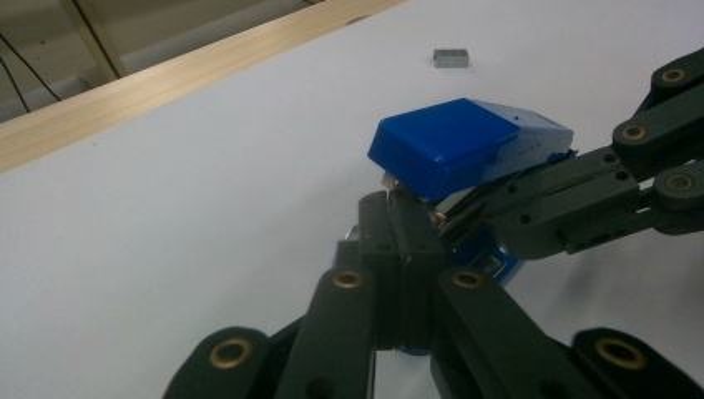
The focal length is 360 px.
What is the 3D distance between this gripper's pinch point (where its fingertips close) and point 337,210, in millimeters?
68

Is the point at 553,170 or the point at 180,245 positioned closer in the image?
the point at 553,170

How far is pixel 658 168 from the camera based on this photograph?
11.0 cm

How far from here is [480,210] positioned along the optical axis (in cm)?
11.8

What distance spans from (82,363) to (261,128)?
14.4 cm

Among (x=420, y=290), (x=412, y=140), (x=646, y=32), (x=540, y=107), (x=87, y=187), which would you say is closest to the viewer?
(x=420, y=290)

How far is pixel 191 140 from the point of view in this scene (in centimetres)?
21.6

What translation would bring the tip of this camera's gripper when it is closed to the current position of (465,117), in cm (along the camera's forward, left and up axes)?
(-1.3, -2.2, 3.1)

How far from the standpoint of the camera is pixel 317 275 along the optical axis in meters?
0.156

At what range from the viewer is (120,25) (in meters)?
1.135

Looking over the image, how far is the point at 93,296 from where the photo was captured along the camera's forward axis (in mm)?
151

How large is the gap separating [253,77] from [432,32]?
153mm

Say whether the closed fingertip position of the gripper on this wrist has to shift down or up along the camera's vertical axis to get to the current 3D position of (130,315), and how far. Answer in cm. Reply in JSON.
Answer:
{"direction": "down", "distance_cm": 4.0}

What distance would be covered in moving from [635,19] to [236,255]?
0.376 meters

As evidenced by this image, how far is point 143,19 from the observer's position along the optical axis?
1.174 m

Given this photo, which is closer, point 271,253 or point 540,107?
point 271,253

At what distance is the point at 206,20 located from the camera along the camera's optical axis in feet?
4.357

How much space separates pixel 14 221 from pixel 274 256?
0.135 meters

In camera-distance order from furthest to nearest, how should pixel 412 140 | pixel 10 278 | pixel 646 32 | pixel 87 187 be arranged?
pixel 646 32 > pixel 87 187 > pixel 10 278 > pixel 412 140

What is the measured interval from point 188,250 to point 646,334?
0.630 ft

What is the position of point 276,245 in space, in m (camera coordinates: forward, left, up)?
(0.167, 0.035, -0.021)

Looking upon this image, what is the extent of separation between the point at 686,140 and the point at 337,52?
22.9cm

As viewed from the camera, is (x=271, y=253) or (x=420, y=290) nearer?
(x=420, y=290)

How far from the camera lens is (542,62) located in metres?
0.266

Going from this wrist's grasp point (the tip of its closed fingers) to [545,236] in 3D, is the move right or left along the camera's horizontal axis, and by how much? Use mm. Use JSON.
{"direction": "right", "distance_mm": 47}

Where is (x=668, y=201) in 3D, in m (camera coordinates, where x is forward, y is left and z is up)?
(0.092, -0.081, -0.001)

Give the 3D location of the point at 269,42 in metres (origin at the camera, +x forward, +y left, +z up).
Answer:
(0.342, 0.079, 0.150)
